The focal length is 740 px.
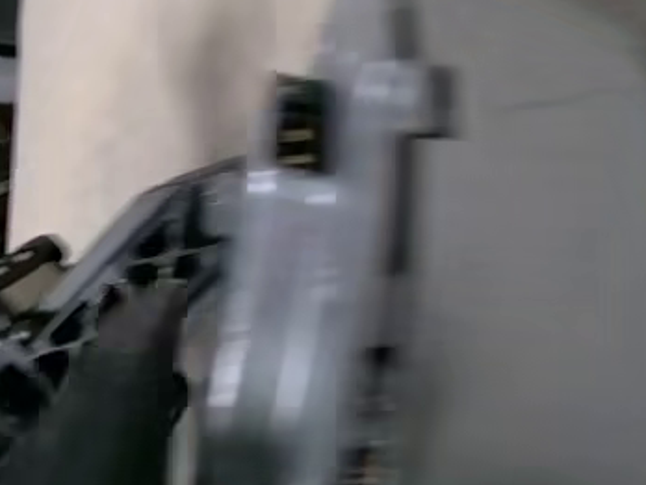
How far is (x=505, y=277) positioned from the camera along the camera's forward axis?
0.205 feet

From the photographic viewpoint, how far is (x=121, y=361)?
0.079 m

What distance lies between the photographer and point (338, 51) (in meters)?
0.079

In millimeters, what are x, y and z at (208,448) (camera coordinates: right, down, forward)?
(-11, 20, 74)

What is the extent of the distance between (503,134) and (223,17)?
0.608 feet

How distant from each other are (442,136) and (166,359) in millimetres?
41

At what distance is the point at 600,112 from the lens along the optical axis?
69mm

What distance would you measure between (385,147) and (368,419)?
0.023 metres

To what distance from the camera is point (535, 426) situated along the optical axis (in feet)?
0.204

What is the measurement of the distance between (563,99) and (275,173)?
0.028 m

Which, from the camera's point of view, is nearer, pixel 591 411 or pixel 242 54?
pixel 591 411

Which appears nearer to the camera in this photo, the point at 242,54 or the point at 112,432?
the point at 112,432

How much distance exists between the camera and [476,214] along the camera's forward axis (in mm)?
63

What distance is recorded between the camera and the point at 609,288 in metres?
0.064

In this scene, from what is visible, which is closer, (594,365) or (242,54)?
(594,365)

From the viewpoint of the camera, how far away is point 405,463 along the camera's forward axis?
63 mm

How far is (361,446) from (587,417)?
0.019m

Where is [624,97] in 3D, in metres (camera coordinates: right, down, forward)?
(0.028, -0.014, 0.071)

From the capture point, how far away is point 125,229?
0.172 meters

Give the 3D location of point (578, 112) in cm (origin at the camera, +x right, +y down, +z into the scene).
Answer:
(2.3, -1.2, 6.9)
